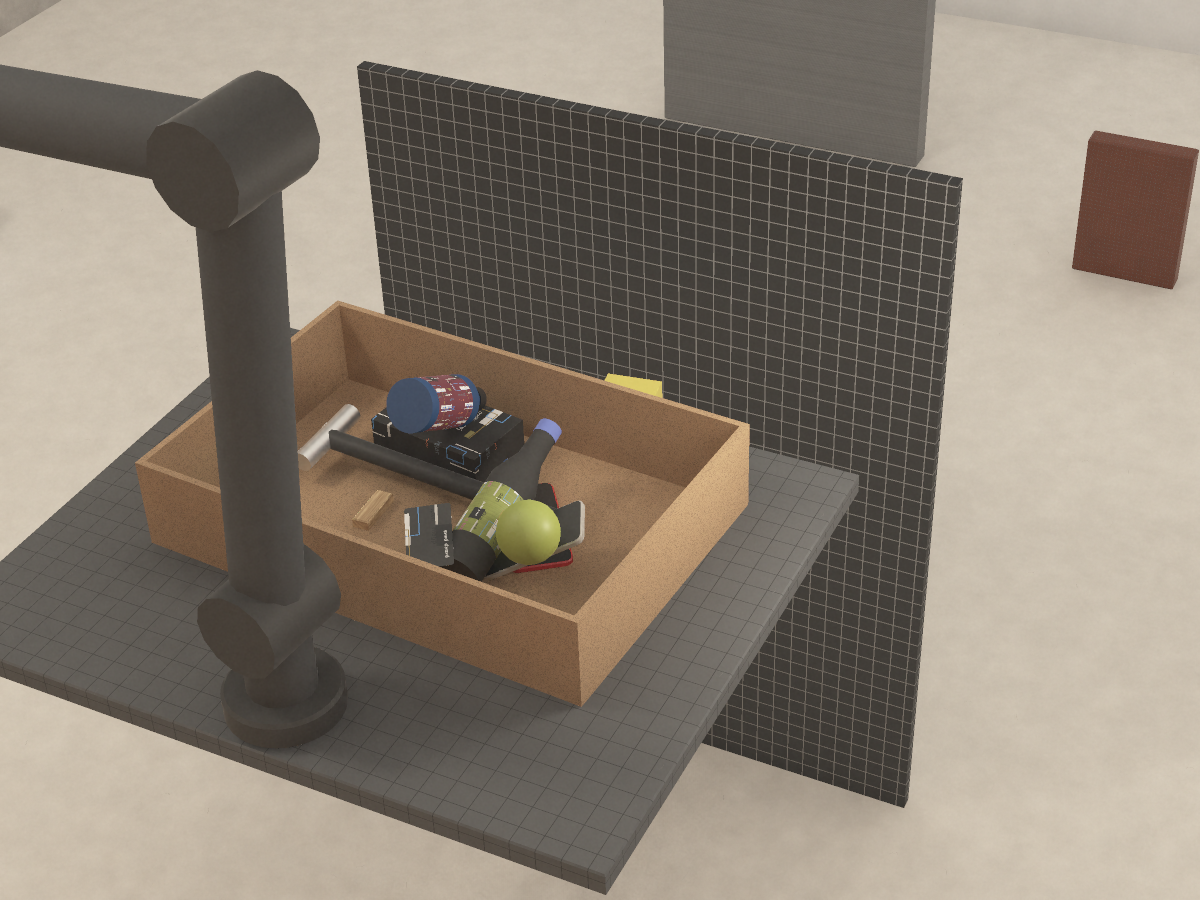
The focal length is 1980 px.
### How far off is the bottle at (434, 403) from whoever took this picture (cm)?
233cm

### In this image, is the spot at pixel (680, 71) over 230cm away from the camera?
yes

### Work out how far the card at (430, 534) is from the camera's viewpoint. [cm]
226cm

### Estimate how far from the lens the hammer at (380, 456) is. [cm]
243cm

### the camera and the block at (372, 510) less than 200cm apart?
no

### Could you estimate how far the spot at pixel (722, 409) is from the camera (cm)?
288cm

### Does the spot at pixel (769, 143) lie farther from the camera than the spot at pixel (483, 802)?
yes

